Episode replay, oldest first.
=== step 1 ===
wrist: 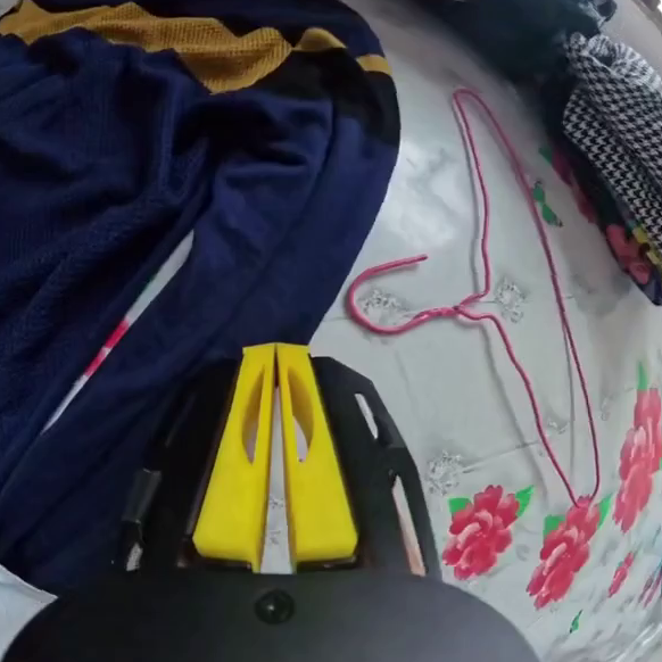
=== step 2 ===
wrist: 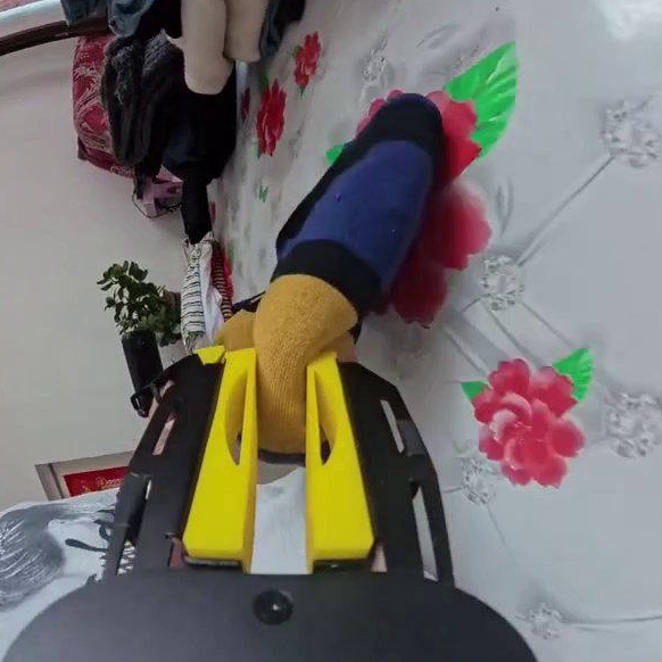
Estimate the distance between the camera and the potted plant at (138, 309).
~1.191m
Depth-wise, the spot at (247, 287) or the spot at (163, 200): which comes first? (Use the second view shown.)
The spot at (247, 287)
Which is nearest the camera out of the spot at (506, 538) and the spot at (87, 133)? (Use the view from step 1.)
The spot at (87, 133)
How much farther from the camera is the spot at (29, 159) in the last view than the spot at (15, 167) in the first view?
0.975m
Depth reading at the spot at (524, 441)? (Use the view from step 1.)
~0.239m
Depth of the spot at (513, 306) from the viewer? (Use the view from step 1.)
~0.248m
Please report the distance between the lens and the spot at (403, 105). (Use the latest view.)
~0.196m
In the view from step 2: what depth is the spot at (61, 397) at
~1.351m
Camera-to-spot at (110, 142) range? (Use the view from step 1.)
~0.164m
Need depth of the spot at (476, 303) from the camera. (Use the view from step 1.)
~0.234m
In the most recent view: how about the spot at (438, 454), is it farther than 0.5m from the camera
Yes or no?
No
